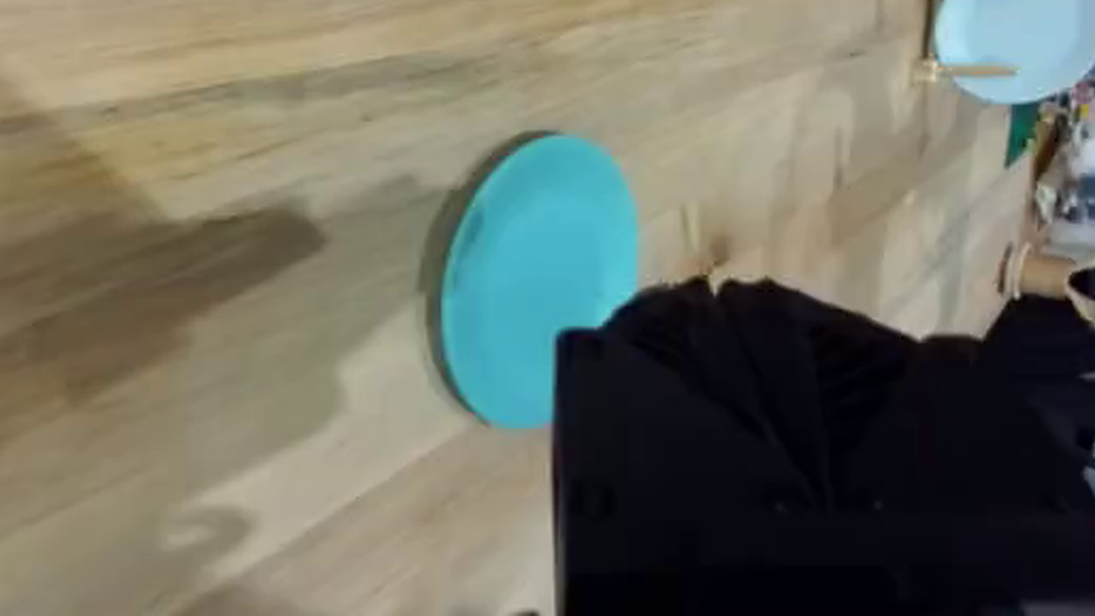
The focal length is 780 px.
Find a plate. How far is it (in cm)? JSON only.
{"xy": [540, 267], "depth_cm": 29.8}
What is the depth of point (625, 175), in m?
0.339
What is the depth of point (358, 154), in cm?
23.2
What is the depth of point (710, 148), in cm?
39.3
